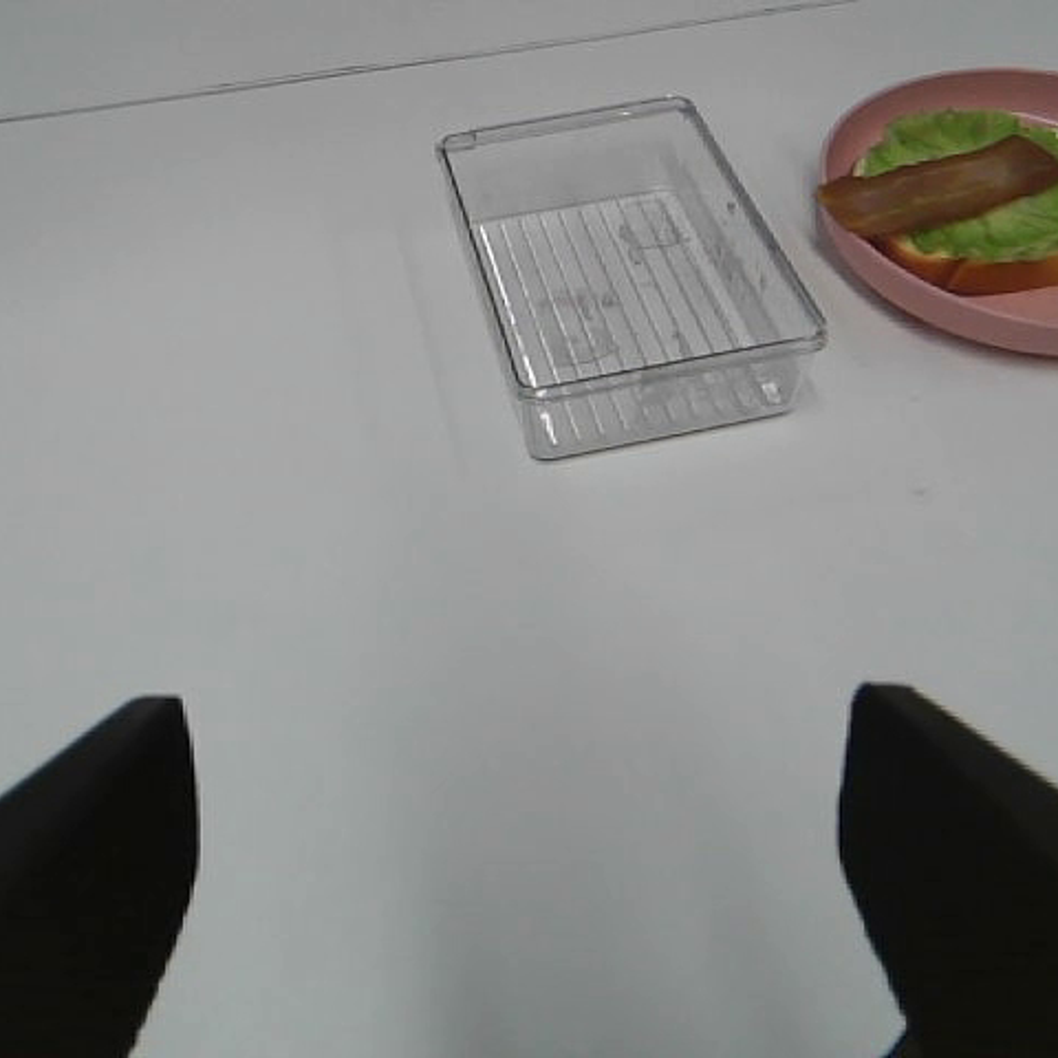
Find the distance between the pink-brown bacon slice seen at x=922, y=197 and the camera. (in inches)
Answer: 20.8 in
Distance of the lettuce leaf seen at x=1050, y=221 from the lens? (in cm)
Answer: 52.1 cm
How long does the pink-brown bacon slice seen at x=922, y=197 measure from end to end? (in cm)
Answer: 11.9 cm
